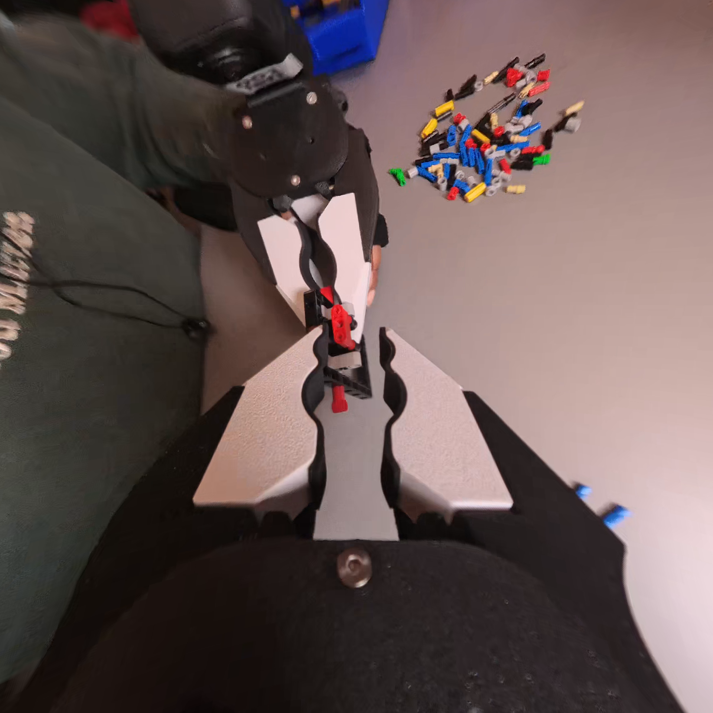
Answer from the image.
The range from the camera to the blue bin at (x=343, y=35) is 31.2 centimetres.
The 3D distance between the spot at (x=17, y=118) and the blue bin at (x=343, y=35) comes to 30.3 centimetres.
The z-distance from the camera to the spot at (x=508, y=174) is 23.8 centimetres.
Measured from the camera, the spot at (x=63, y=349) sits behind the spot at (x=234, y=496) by 15.0 centimetres.
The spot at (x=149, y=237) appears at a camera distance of 29.7 centimetres.
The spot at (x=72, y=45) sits 26.9 centimetres from the camera.
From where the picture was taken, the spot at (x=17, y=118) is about 23.3 centimetres away.
